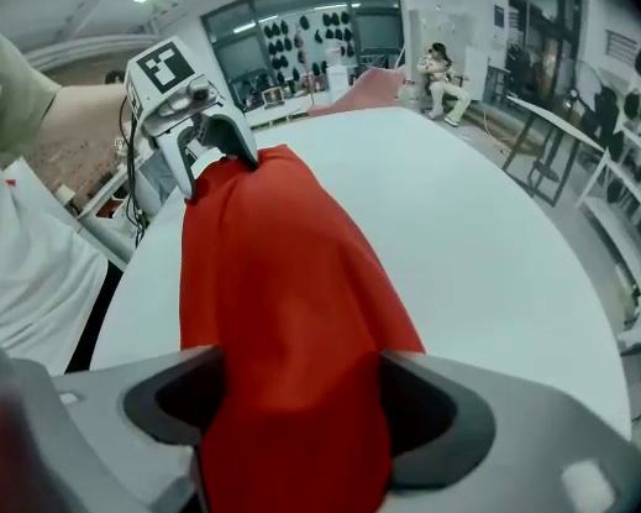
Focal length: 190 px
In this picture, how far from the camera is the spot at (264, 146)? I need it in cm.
It's 37.9 cm away.

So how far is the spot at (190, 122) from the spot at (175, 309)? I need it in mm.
Around 225 mm, point to point.

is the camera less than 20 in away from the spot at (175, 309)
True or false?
True.

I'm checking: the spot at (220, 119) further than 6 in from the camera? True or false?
True.

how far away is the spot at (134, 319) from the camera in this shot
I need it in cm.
I'd estimate 15.4 cm.

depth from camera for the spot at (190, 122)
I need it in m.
Close to 0.168 m.

